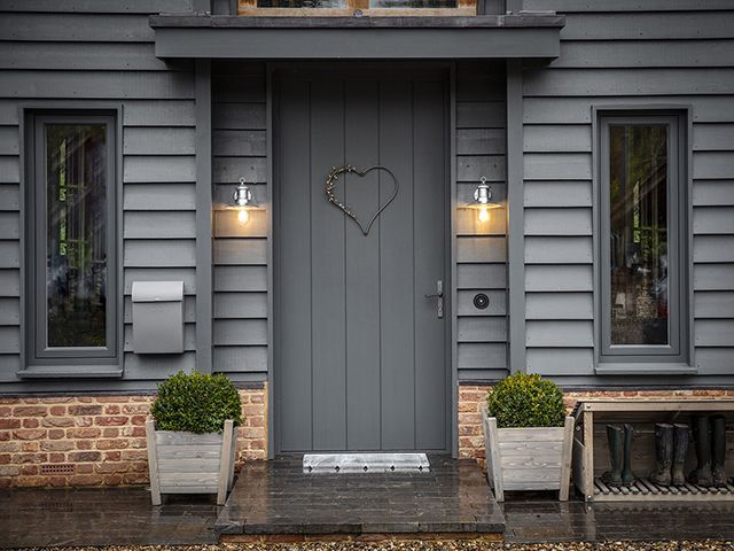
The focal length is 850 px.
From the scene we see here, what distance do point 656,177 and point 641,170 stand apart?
0.36 ft

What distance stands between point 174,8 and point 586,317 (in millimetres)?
3298

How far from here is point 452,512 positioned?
4484mm

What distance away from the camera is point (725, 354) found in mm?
5449

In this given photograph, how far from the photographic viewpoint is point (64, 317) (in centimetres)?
552

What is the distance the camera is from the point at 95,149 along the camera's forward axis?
554 cm

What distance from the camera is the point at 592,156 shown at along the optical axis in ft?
17.9

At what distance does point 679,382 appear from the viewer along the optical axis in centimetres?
546

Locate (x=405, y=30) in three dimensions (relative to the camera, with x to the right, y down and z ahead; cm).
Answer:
(24, -151, 521)

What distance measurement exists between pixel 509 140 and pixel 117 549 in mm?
3332

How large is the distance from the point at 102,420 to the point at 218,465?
3.14 feet

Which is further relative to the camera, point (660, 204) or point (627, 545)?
point (660, 204)

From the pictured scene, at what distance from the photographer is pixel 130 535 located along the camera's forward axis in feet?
14.7

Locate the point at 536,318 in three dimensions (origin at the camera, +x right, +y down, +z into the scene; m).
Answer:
(1.09, 0.28, 5.45)

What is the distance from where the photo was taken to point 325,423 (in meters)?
5.73

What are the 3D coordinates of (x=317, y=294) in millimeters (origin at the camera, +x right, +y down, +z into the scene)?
(-338, 128, 5730)

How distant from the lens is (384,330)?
5.74 metres

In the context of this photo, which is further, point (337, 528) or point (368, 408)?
point (368, 408)

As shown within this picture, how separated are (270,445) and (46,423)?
143cm

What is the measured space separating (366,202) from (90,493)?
2.58 metres

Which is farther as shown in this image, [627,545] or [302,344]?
[302,344]
